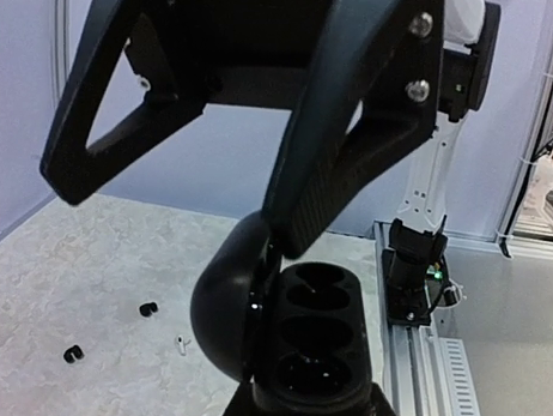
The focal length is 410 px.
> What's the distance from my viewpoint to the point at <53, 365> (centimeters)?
45.4cm
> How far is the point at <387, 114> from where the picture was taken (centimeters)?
11.4cm
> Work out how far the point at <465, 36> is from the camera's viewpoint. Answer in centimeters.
35.9cm
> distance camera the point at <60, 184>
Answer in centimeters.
10.1cm
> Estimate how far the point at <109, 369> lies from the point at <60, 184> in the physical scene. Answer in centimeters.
44.9cm
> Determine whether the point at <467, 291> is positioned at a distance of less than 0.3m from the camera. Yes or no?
No
